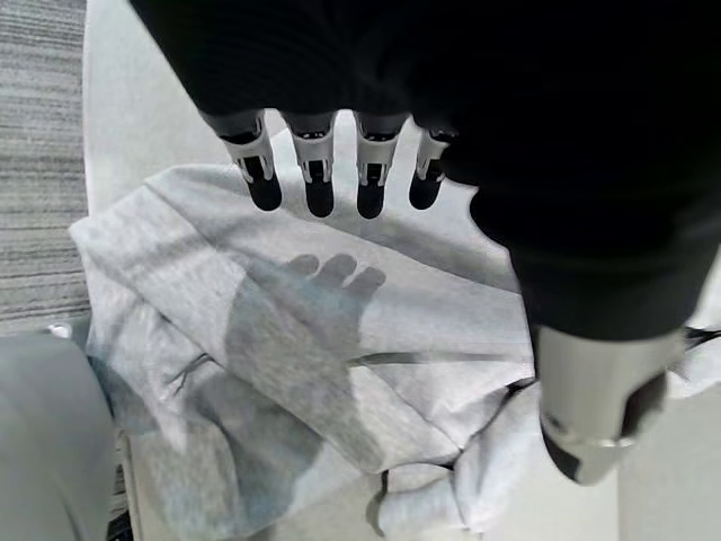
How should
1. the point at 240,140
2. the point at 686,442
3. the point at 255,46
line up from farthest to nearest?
the point at 686,442 > the point at 240,140 > the point at 255,46

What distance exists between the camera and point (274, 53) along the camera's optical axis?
0.069 meters

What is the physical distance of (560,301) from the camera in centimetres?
6.7

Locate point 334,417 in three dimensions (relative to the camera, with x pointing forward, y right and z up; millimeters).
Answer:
(220, -21, -80)

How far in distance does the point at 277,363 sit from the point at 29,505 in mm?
123

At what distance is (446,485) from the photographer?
241mm

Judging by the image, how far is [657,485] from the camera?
40.0 cm

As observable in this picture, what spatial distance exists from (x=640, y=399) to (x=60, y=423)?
236 mm

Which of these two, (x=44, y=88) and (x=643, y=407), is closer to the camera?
(x=643, y=407)

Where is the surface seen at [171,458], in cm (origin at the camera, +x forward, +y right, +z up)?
(20.3, -11.3, -9.7)

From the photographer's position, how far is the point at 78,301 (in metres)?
0.517

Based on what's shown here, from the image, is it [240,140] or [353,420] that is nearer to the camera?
[240,140]

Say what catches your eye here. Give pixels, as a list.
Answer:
- cloth (305, 338)

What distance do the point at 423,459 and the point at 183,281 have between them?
0.193 metres

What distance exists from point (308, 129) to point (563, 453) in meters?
0.124

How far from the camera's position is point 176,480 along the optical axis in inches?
7.99

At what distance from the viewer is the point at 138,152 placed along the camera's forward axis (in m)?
0.207

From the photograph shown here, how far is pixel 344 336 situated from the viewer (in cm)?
22.4
